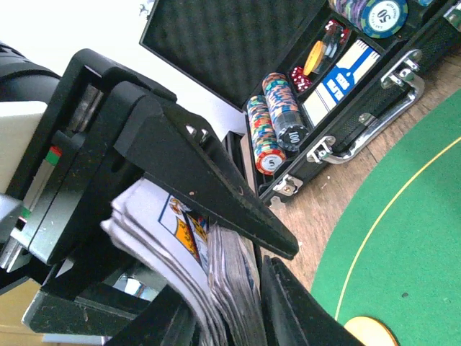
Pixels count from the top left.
The separation between the fingertips and the case at 226,43 measures 41.8 cm.
